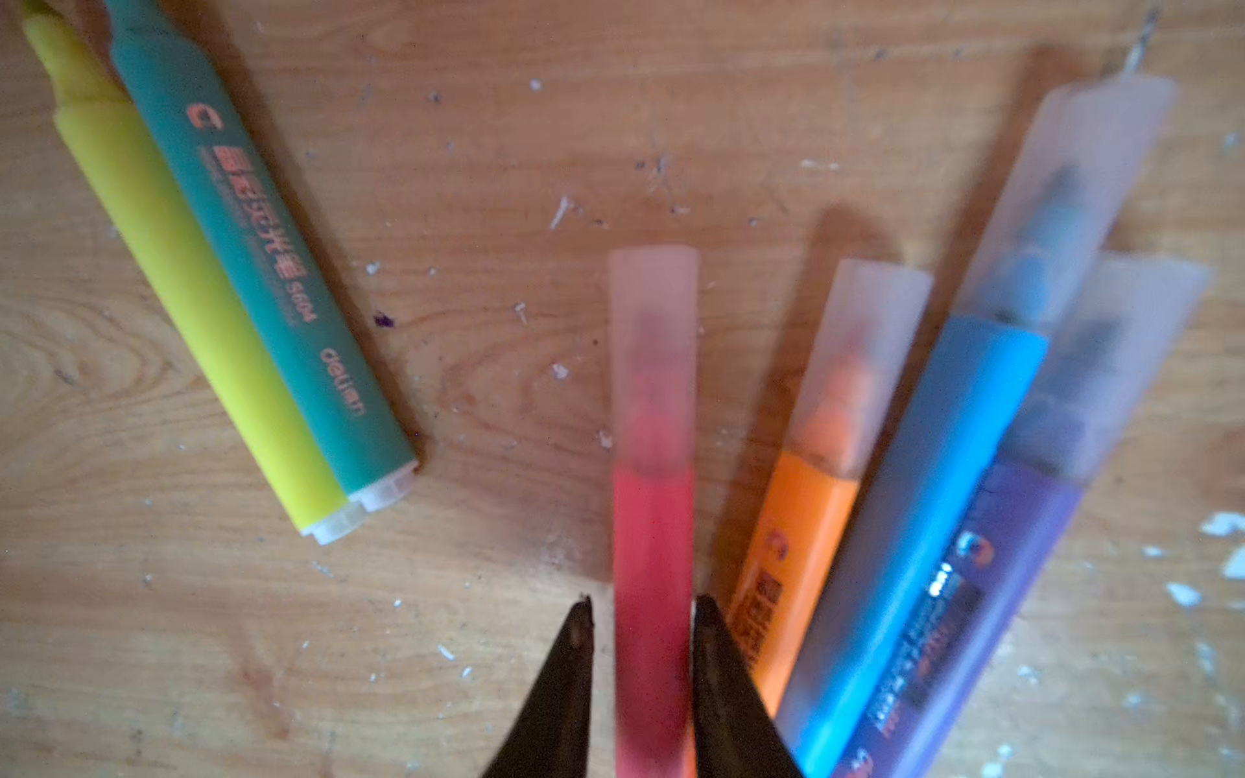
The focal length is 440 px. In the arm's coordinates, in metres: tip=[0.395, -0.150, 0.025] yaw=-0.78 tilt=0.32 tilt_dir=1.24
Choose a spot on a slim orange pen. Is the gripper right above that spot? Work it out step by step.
Slim orange pen: pixel (879, 293)
Going straight down, the gripper lands at: (629, 626)
Offset right in the image ≈ 0.043 m
Offset up in the image ≈ 0.066 m
Image right, in the arm's axes = (cos(yaw), sin(yaw)) = (cos(-0.78), sin(-0.78)) = (0.711, -0.703)
Image up, in the arm's axes = (-sin(yaw), cos(yaw)) = (0.703, 0.711)
Move = offset right × image right + offset up × image up = 0.043 × (0.711, -0.703) + 0.066 × (0.703, 0.711) = (0.077, 0.017) m
Target = tip + move = (0.395, -0.150) + (0.077, 0.017) = (0.472, -0.133) m
Distance to move = √(0.077² + 0.017²) = 0.079 m
Lined up (within 0.02 m)? 0.079 ≥ 0.02, so no
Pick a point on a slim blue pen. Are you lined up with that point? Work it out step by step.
Slim blue pen: pixel (1096, 125)
Going straight down, the gripper lands at: (629, 626)
Offset right in the image ≈ 0.073 m
Offset up in the image ≈ 0.090 m
Image right, in the arm's axes = (cos(yaw), sin(yaw)) = (cos(-0.78), sin(-0.78)) = (0.711, -0.703)
Image up, in the arm's axes = (-sin(yaw), cos(yaw)) = (0.703, 0.711)
Move = offset right × image right + offset up × image up = 0.073 × (0.711, -0.703) + 0.090 × (0.703, 0.711) = (0.115, 0.013) m
Target = tip + move = (0.395, -0.150) + (0.115, 0.013) = (0.510, -0.137) m
Distance to move = √(0.115² + 0.013²) = 0.116 m
Lined up (within 0.02 m)? 0.116 ≥ 0.02, so no
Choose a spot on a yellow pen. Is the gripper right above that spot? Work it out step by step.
Yellow pen: pixel (175, 244)
Going straight down, the gripper lands at: (629, 626)
Offset right in the image ≈ -0.096 m
Offset up in the image ≈ 0.075 m
Image right, in the arm's axes = (cos(yaw), sin(yaw)) = (cos(-0.78), sin(-0.78)) = (0.711, -0.703)
Image up, in the arm's axes = (-sin(yaw), cos(yaw)) = (0.703, 0.711)
Move = offset right × image right + offset up × image up = -0.096 × (0.711, -0.703) + 0.075 × (0.703, 0.711) = (-0.016, 0.121) m
Target = tip + move = (0.395, -0.150) + (-0.016, 0.121) = (0.379, -0.029) m
Distance to move = √((-0.016)² + 0.121²) = 0.122 m
Lined up (within 0.02 m)? 0.122 ≥ 0.02, so no
